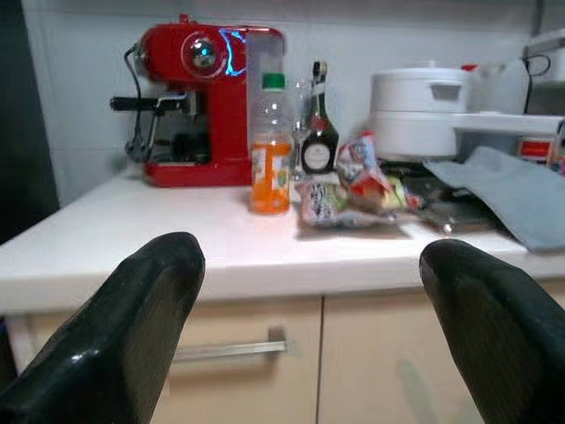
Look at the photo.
**Question:** please estimate depth for the point at [342, 365]
**Answer:** 41 cm, roughly.

**Question:** Give me the range from the camera to the point at [541, 307].
**Answer:** Around 6 cm.

**Question:** Please tell me the depth of the point at [38, 303] as seen from the camera.
**Answer:** It's about 31 cm away.

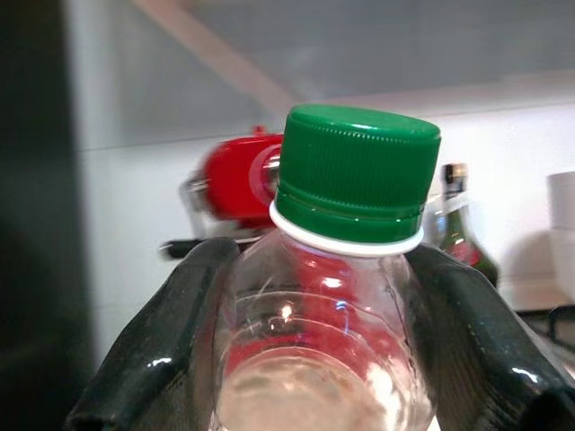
**Question:** please estimate depth for the point at [372, 215]
**Answer:** 6 cm, roughly.

**Question:** Give me the range from the camera to the point at [477, 321].
**Answer:** Around 6 cm.

**Question:** Please tell me the depth of the point at [414, 267] as seen from the camera.
**Answer:** It's about 8 cm away.

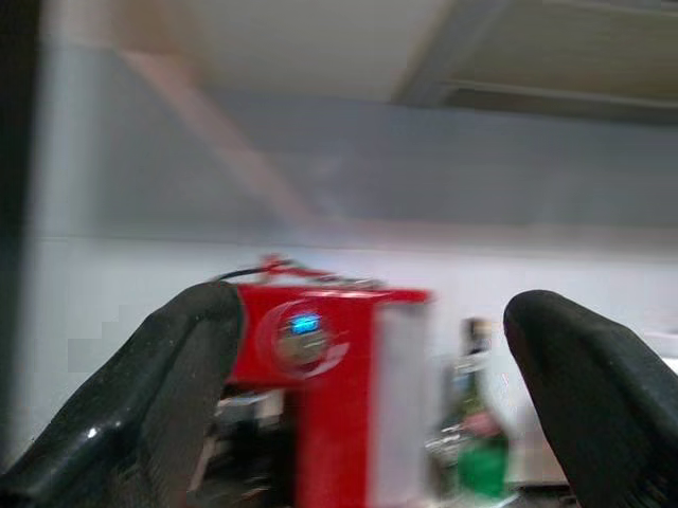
**Question:** please estimate depth for the point at [387, 360]
**Answer:** 42 cm, roughly.

**Question:** Give me the range from the camera to the point at [343, 360].
**Answer:** Around 41 cm.

**Question:** Please tell me the depth of the point at [156, 321] as seen from the camera.
**Answer:** It's about 7 cm away.

